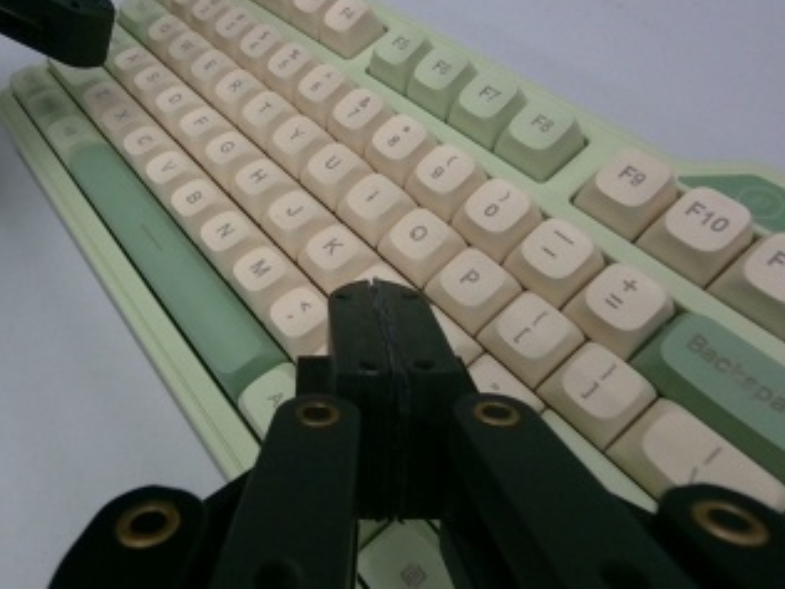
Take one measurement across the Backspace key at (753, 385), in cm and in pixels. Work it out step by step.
Physical size ≈ 1.8 cm
Edge pixels: (719, 431), (773, 360)
Size in pixels = √((773 - 719)² + (431 - 360)²) = 89 px
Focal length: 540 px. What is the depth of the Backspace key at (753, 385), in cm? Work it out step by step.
Distance from the camera = focal length × physical size / size in pixels = 540 × 1.8 / 89 = 10.9 cm
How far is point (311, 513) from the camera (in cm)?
5.2
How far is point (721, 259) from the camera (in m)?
0.12
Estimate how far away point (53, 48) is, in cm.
17.8
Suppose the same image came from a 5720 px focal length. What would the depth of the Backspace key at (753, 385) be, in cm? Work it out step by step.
Distance from the camera = focal length × physical size / size in pixels = 5720 × 1.8 / 89 = 115.7 cm
